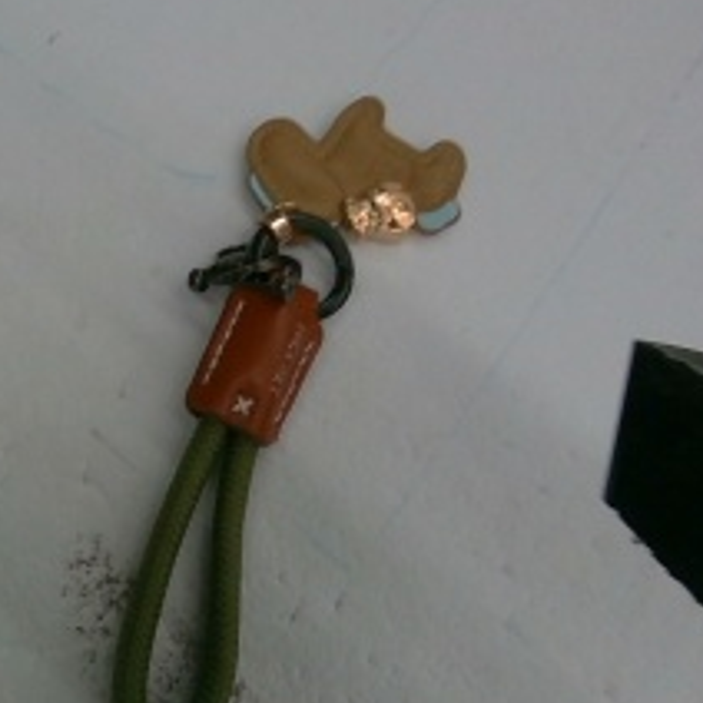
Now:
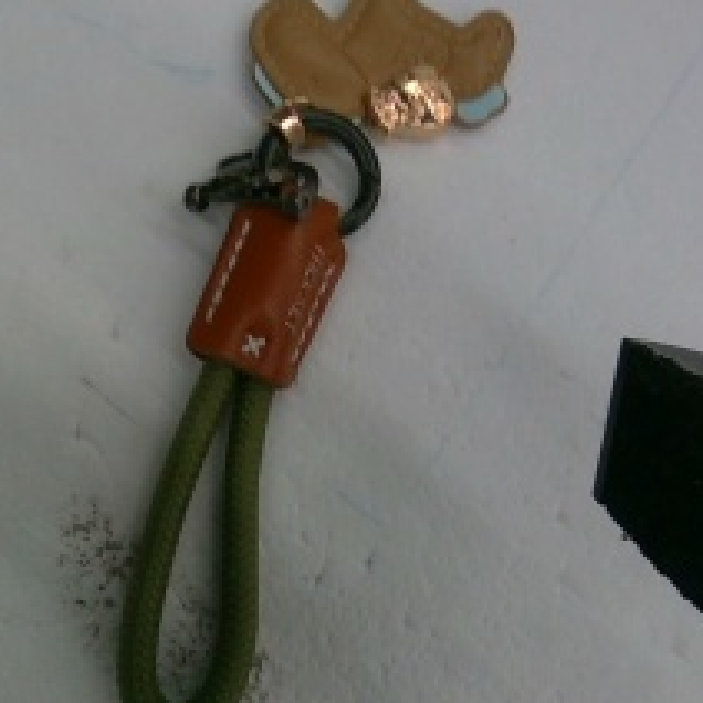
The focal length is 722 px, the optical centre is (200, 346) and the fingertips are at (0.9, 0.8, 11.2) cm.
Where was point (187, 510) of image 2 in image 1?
[180, 547]
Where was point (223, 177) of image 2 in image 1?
[222, 264]
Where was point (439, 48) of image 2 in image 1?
[404, 168]
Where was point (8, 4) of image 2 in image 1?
[45, 114]
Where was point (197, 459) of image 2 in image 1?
[191, 502]
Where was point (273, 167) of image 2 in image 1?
[264, 258]
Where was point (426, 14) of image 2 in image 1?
[393, 141]
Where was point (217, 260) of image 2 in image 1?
[213, 333]
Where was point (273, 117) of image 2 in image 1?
[265, 218]
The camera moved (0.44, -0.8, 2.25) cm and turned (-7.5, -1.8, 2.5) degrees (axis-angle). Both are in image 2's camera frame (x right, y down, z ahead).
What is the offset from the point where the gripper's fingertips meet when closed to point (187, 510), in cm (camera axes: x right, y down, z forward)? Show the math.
Match in image 1: (180, 547)
Lens distortion: small
Corrected for the turn = (180, 547) rotated by (7.5, 1.8, -2.5) degrees = (209, 448)
Shift in y = 448 - 510 = -62 px
Pixels from centre = 448 - 346 = 102 px
Depth = (focal length * move down - pixels from centre * move ahead) / shift = (722 * (-0.8) - 102 * 2.25) / (-62) = (-577.6 - 229.5) / (-62) = -807.1 / (-62) = 13.0 cm
Right of the camera = (x - centre x) * depth / focal length = (187 - 200) * 13.0 / 722 = -0.2 cm
Down from the camera = (y - centre y) * depth / focal length = (510 - 346) * 13.0 / 722 = 3.0 cm
Offset = (right, down, depth) - fingertips = (-0.2, 3.0, 13.0) - (0.9, 0.8, 11.2) = (-1.1, 2.2, 1.8) cm
Between the fingers? no
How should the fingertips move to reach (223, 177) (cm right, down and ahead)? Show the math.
Match in image 1: (222, 264)
Lens distortion: small
Corrected for the turn = (222, 264) rotated by (7.5, 1.8, -2.5) degrees = (240, 165)
Shift in x = 240 - 223 = 17 px
Pixels from centre = 240 - 200 = 40 px
Depth = (focal length * move right - pixels from centre * move ahead) / shift = (722 * 0.44 - 40 * 2.25) / 17 = (317.68 - 90) / 17 = 227.68 / 17 = 13.4 cm
Right of the camera = (x - centre x) * depth / focal length = (223 - 200) * 13.4 / 722 = 0.4 cm
Down from the camera = (y - centre y) * depth / focal length = (177 - 346) * 13.4 / 722 = -3.1 cm
Offset = (right, down, depth) - fingertips = (0.4, -3.1, 13.4) - (0.9, 0.8, 11.2) = (-0.5, -3.9, 2.2) cm
Between the fingers? no
